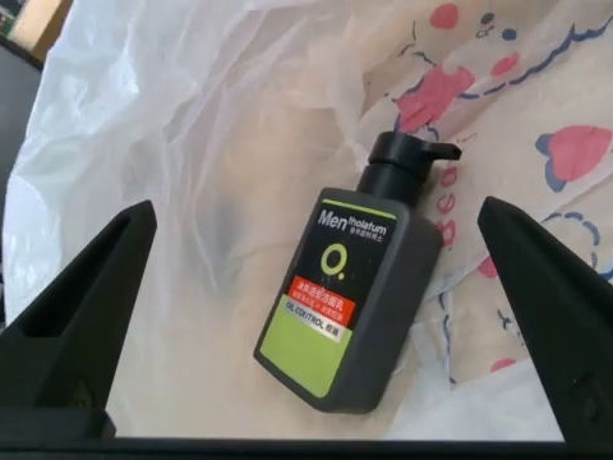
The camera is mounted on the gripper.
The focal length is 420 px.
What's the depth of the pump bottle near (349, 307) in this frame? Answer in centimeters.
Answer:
19
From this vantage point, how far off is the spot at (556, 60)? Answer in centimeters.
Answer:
20
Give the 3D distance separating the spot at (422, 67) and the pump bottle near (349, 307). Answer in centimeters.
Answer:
15
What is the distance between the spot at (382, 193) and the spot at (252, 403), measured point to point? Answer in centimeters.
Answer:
15
